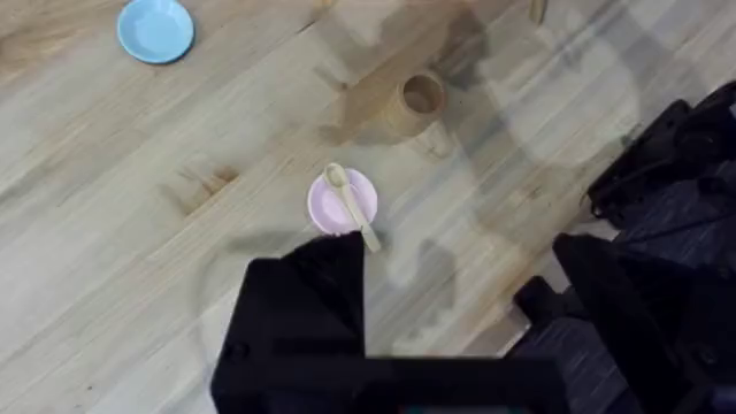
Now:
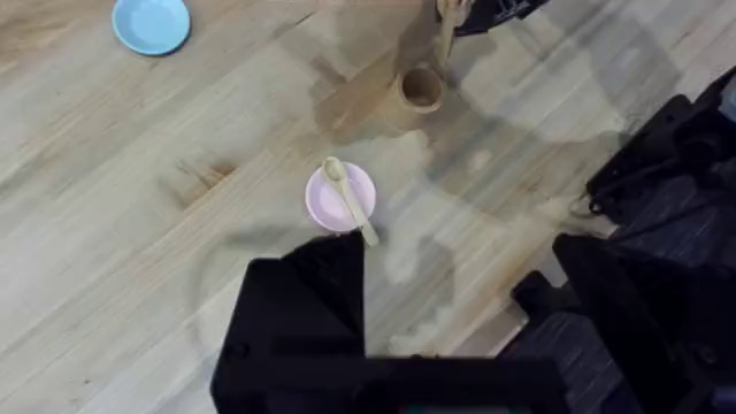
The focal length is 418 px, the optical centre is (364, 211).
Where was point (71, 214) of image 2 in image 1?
[76, 221]
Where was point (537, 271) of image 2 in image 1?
[539, 277]
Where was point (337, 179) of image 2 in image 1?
[339, 185]
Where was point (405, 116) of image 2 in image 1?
[407, 123]
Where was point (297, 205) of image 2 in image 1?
[299, 211]
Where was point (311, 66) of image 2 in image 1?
[313, 73]
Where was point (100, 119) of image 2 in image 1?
[105, 126]
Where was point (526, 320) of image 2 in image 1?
[528, 325]
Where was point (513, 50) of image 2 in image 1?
[514, 55]
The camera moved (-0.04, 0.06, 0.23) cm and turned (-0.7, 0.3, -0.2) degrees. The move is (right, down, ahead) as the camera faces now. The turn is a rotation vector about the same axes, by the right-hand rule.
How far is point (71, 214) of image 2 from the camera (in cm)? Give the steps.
In image 1: (76, 221)
Lens distortion: small
Corrected for the turn = (76, 221) rotated by (0.7, -0.3, 0.2) degrees = (73, 215)
Shift in x = 73 - 71 = 2 px, too small to triangulate
Estimated depth ≈ 43.2 cm
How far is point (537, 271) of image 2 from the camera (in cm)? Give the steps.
In image 1: (539, 277)
Lens distortion: small
Corrected for the turn = (539, 277) rotated by (0.7, -0.3, 0.2) degrees = (536, 272)
Shift in x = 536 - 537 = -1 px, too small to triangulate
Estimated depth ≈ 50.9 cm
